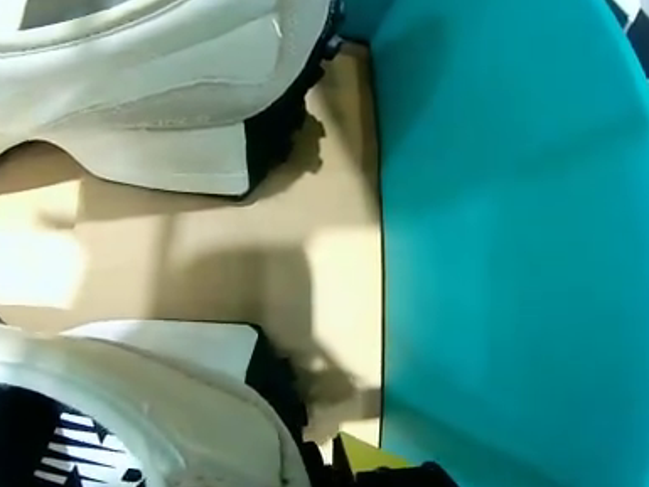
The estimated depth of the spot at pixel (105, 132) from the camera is 10.5 cm.
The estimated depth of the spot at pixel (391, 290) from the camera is 15.6 cm.
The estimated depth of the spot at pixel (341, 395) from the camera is 15.0 cm.
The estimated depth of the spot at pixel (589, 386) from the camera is 5.5 cm.
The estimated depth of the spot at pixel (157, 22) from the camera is 6.6 cm.
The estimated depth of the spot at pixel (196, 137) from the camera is 12.1 cm.
